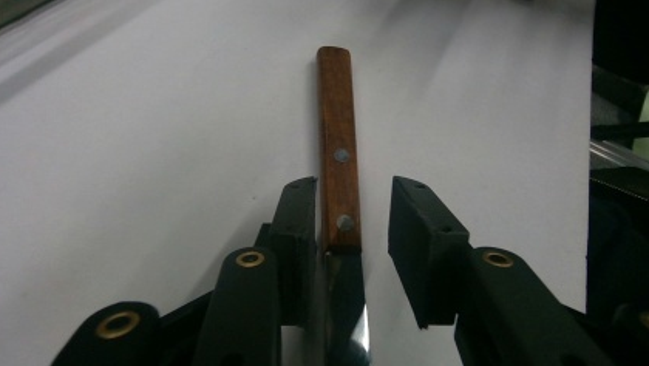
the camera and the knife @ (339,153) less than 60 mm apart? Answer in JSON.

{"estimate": false}

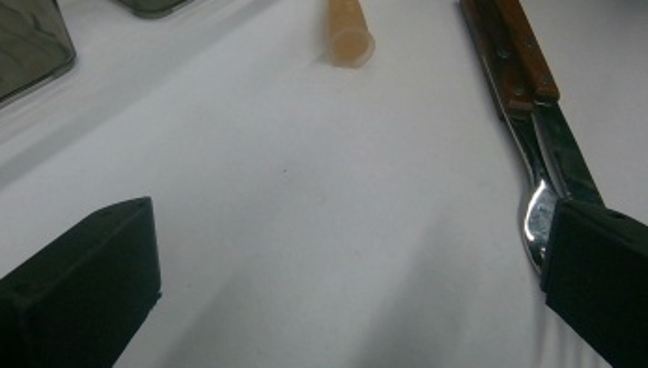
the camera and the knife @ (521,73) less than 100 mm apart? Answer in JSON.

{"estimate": false}

